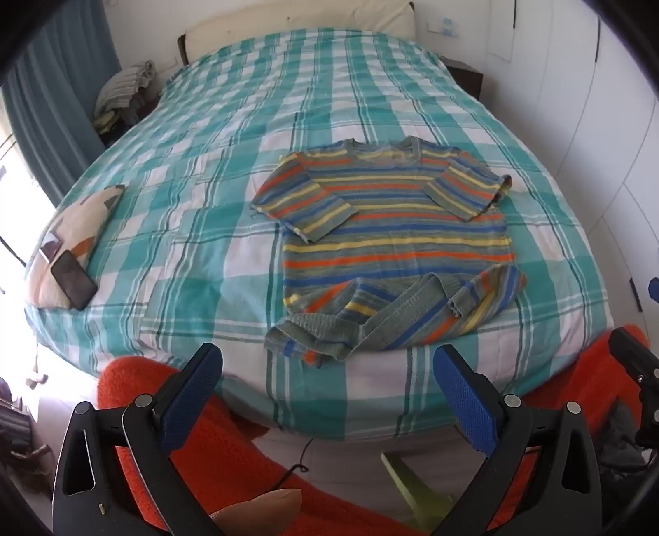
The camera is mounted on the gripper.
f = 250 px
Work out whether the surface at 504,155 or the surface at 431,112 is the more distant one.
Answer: the surface at 431,112
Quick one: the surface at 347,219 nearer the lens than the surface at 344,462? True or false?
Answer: true
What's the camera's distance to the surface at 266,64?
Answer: 41.0 inches
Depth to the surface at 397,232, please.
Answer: 14.5 inches
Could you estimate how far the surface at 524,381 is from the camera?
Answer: 11.2 inches
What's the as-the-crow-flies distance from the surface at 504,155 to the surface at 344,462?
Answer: 39.0 inches
